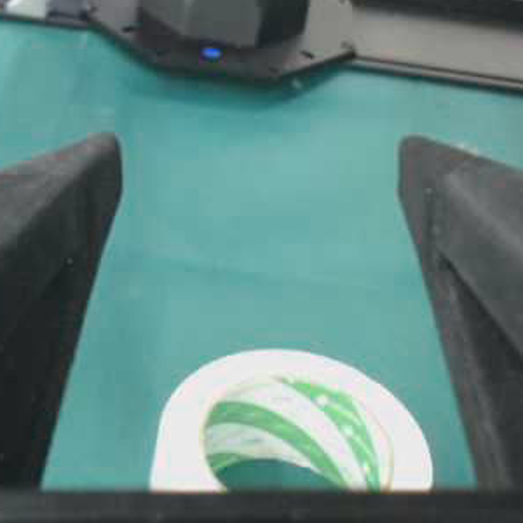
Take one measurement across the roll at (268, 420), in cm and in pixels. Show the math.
Real size ≈ 10.6 cm
Edge pixels: (159, 420), (414, 420)
Size in the image = 414 − 159 = 255 px
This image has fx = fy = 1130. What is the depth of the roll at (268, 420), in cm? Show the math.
Depth = focal length × real size ÷ size in the image = 1130 × 10.6 ÷ 255 = 47.0 cm
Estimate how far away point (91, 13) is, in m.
0.836
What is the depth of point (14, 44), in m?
0.811
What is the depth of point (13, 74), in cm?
77.3
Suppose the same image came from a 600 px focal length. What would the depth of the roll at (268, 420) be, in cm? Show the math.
Depth = focal length × real size ÷ size in the image = 600 × 10.6 ÷ 255 = 24.9 cm
